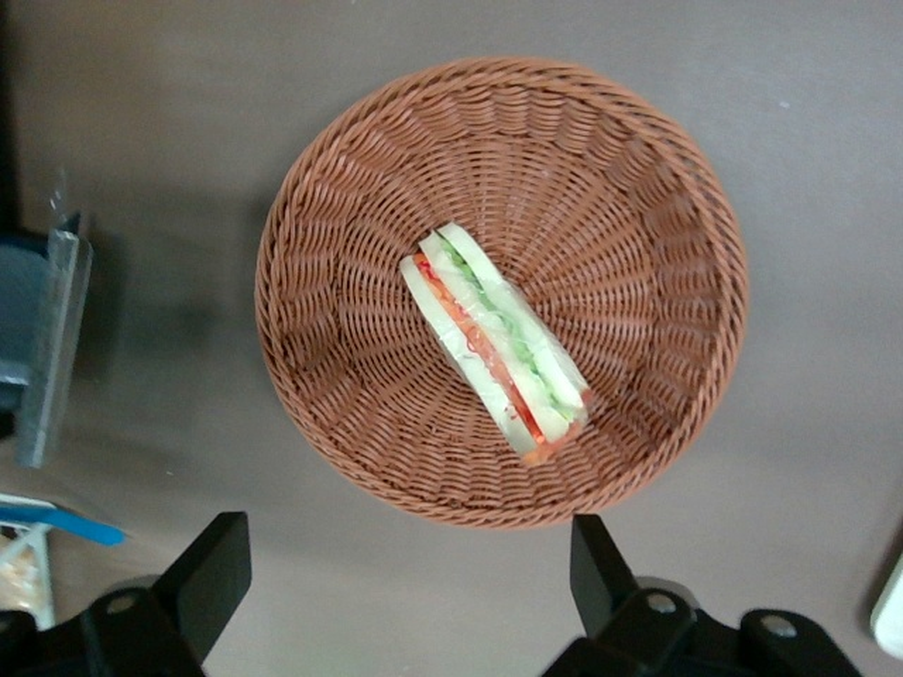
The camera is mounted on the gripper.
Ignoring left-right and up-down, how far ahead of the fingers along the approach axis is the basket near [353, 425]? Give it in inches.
8 inches
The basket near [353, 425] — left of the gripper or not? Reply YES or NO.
YES
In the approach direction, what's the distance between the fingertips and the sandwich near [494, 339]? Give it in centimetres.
14 centimetres
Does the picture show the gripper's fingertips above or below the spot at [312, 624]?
Above
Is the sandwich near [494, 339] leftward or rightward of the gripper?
Right
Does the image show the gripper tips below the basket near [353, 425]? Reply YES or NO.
YES
